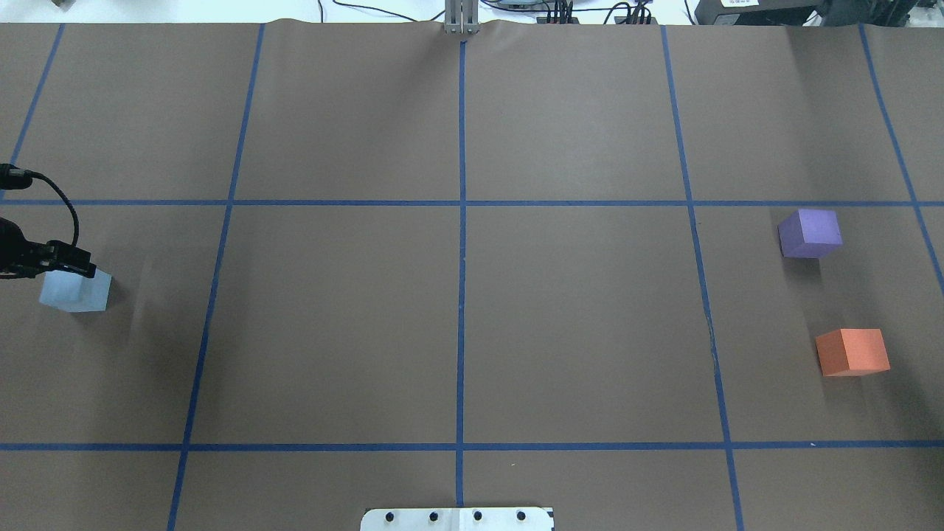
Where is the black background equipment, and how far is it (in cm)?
(832, 13), 114.3 cm
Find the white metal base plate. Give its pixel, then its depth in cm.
(462, 519), 71.0 cm
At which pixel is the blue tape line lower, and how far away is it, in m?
(3, 446), 0.743 m
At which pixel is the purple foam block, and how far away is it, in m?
(807, 233), 0.822 m
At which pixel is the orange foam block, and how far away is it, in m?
(842, 352), 0.754 m
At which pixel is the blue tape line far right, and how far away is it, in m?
(922, 227), 0.894 m
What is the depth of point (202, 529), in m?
0.71
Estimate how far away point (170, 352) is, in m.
0.80
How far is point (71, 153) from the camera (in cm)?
92.6
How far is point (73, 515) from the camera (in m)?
0.71
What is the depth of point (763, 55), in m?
1.02
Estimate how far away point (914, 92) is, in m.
0.99
